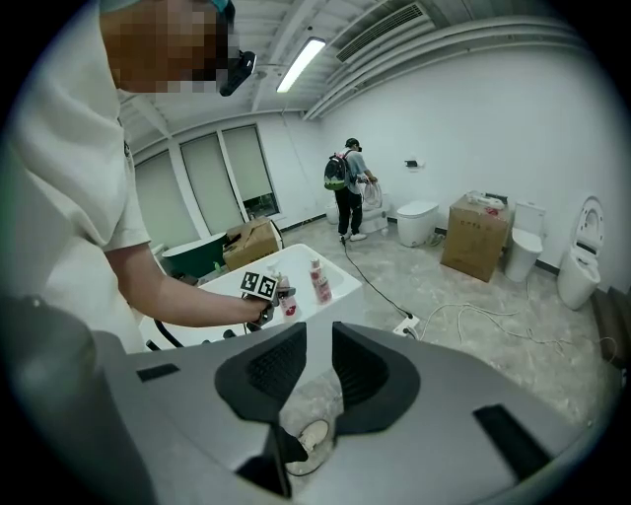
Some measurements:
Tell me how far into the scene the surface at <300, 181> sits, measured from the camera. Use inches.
I'd say 132.3 in.

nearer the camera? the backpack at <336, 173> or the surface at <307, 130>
The backpack at <336, 173> is closer.

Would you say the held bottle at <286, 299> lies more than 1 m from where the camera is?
Nope.

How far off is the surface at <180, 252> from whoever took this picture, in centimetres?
Maybe 196.8 cm.

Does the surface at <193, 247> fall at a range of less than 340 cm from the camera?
Yep.

